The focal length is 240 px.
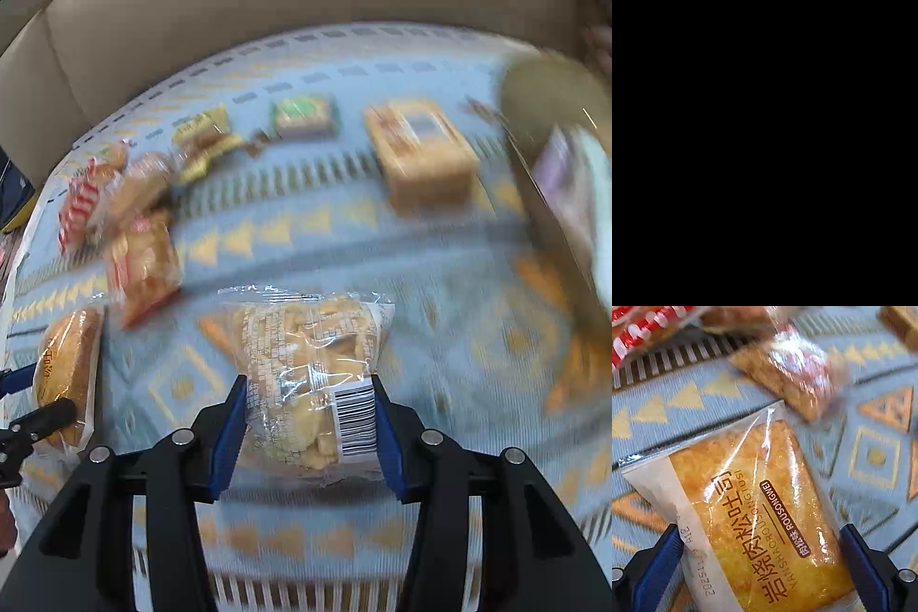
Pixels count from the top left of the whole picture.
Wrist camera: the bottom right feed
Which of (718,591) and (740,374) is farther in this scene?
(740,374)

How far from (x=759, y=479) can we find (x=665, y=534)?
5.0 centimetres

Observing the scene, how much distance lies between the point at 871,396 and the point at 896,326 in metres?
0.143

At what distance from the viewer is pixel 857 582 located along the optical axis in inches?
3.29

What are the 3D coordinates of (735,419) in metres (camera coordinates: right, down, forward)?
(-0.018, -0.026, 0.150)

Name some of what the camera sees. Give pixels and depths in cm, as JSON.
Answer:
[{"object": "orange snack bag", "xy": [791, 371], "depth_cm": 15.6}, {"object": "red-and-white striped packet", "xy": [651, 318], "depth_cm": 12.7}]

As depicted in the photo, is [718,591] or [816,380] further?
[816,380]

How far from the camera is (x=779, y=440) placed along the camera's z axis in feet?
0.403

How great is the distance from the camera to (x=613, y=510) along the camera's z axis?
0.116 metres

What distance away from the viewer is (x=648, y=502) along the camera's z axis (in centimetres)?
12.3

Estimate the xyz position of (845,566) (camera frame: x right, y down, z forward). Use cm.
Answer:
(3.9, 5.1, 10.2)

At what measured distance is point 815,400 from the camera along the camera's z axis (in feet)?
0.512

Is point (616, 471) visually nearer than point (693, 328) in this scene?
Yes

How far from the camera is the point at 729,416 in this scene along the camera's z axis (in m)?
0.150

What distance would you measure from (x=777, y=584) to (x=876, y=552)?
4.5 centimetres

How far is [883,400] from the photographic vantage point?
18.9 cm

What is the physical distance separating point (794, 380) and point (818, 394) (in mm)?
19

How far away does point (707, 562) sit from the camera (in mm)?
96
